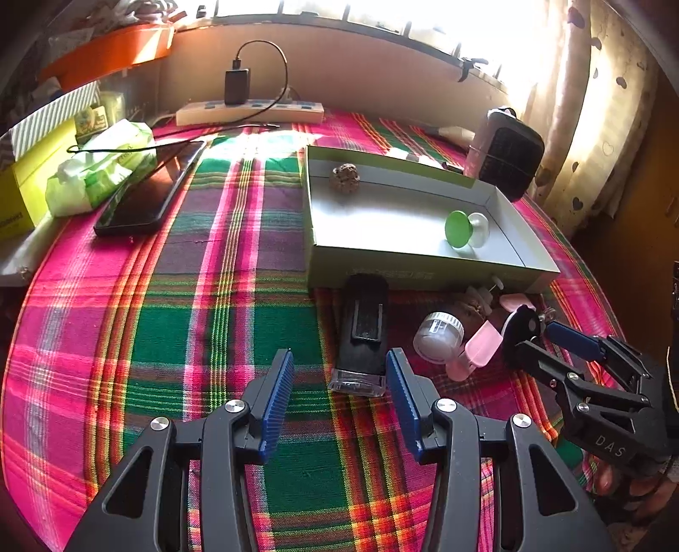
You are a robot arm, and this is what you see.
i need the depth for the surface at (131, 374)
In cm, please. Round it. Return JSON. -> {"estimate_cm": 10}
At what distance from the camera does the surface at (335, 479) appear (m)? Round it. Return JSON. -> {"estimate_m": 0.10}
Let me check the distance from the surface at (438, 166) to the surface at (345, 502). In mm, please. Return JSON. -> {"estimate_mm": 421}
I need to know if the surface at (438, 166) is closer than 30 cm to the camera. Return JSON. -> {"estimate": false}
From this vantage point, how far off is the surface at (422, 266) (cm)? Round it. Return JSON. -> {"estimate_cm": 16}
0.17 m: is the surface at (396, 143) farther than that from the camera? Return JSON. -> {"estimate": true}
